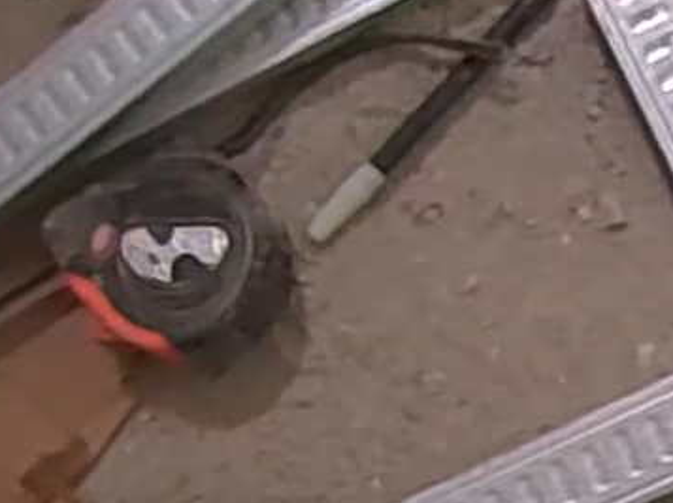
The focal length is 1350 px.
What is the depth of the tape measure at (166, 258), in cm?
50.4
